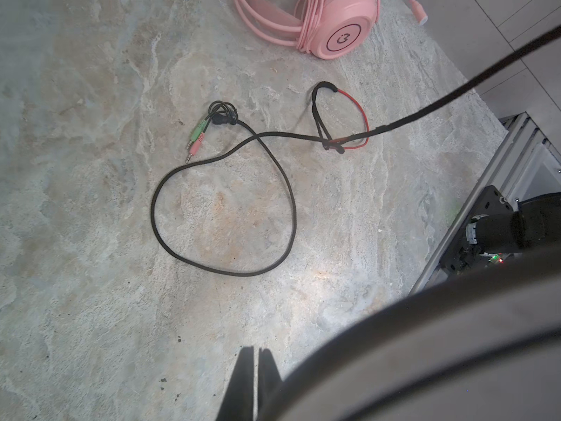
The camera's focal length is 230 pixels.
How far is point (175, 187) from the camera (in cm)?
32.7
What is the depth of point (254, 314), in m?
0.329
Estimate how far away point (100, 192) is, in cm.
30.5
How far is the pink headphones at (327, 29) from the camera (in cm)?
35.2
